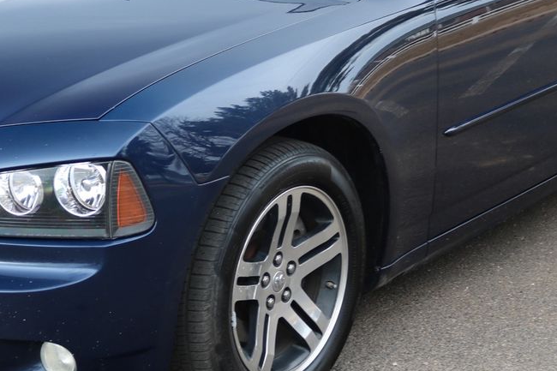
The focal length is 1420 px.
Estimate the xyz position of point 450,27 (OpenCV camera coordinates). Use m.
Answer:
(0.51, -0.46, 4.17)

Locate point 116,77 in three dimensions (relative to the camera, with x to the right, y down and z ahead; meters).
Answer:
(-0.40, -0.27, 3.47)

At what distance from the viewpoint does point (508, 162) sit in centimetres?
453

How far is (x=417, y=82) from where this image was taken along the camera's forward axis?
4.04m

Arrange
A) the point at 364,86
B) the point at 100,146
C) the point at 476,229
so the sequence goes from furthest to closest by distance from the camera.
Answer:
the point at 476,229 > the point at 364,86 > the point at 100,146

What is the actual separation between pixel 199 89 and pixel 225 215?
314 mm

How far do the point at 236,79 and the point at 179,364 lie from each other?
72cm

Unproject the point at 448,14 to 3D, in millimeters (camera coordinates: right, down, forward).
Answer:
(502, -505, 4172)

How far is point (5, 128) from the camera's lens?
3304 millimetres

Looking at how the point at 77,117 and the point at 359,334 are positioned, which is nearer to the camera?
the point at 77,117

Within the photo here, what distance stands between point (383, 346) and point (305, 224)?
0.59 meters

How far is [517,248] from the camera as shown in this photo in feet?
16.5

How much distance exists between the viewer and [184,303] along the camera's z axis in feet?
11.3

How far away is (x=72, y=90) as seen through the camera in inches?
135

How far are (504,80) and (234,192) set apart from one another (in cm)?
127

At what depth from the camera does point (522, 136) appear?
14.9 ft

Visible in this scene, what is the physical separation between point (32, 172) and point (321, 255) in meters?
0.94

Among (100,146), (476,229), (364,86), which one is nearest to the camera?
(100,146)

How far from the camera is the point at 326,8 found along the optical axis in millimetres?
3965

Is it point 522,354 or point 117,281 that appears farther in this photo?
point 522,354

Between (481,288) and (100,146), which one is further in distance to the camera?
(481,288)

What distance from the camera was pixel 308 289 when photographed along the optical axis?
3.91 meters

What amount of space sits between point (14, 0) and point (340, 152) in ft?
3.47
